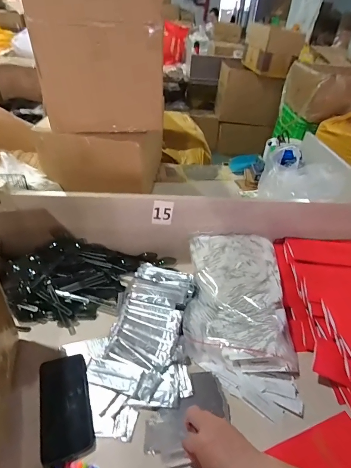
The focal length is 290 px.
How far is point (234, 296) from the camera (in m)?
0.656
